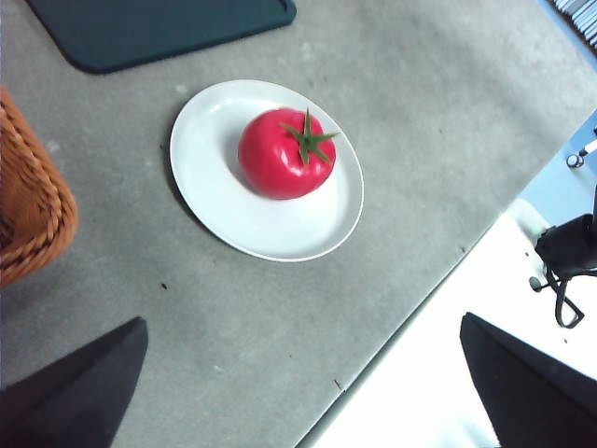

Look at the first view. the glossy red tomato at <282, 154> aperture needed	8.3 cm
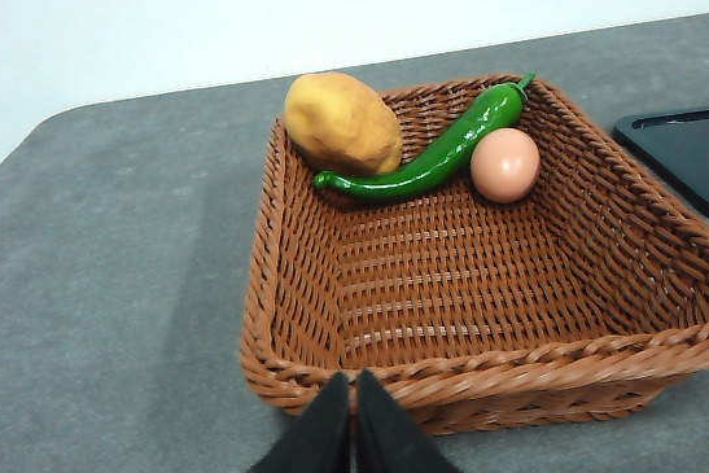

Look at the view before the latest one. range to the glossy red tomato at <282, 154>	33.9 cm
